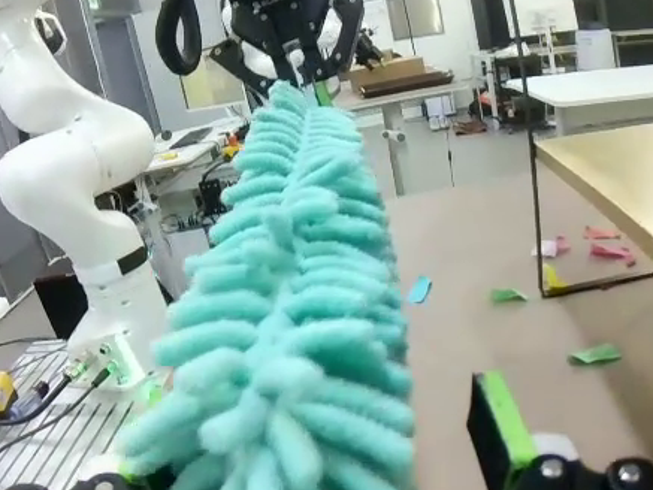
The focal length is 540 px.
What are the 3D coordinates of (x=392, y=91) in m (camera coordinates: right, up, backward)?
(0.268, 0.616, -2.097)

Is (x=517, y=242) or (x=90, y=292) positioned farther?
(x=90, y=292)

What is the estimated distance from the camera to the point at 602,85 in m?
1.571

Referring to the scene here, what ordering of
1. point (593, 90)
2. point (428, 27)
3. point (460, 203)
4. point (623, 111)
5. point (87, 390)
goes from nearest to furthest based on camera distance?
point (87, 390) < point (460, 203) < point (623, 111) < point (593, 90) < point (428, 27)

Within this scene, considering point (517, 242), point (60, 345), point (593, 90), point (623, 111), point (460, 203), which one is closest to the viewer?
point (517, 242)

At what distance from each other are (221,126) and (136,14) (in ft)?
11.086

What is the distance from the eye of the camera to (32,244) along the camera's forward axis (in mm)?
3859

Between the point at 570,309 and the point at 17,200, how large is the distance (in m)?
0.665

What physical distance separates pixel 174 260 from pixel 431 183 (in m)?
1.848

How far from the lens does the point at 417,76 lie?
7.188 ft

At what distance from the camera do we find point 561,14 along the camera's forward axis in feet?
14.565

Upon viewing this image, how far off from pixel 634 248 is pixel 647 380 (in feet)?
0.801

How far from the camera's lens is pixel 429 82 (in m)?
2.042

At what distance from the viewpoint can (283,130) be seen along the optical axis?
256 mm

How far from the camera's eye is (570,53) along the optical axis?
4.838 m

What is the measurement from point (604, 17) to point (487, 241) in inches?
262.62

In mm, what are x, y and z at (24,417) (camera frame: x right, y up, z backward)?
(-455, -264, -697)

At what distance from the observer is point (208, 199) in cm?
226.6

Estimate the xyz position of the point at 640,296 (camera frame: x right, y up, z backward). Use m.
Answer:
(0.314, -0.052, -0.473)

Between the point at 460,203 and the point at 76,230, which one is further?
the point at 460,203

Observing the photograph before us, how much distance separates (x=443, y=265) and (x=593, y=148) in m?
0.267

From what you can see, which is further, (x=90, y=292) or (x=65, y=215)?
(x=90, y=292)

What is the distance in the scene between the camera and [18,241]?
3.691 m
